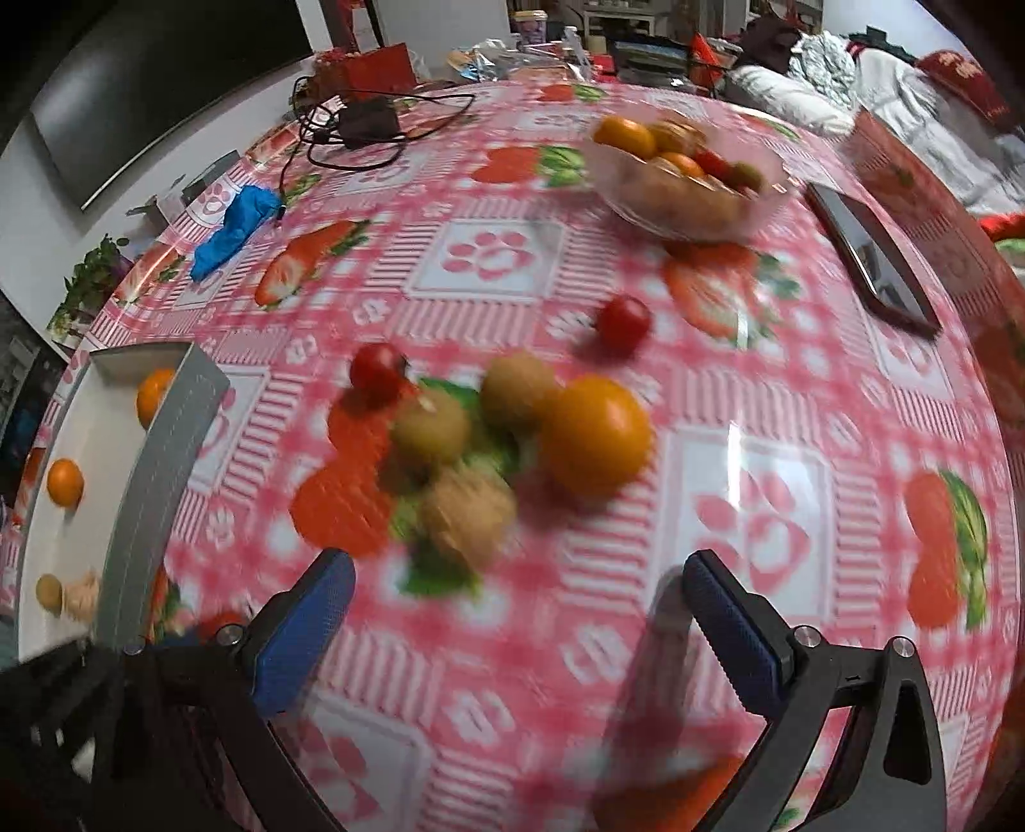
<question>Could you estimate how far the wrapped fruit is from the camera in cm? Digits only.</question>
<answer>10.2</answer>
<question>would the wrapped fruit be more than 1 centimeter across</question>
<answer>Yes.</answer>
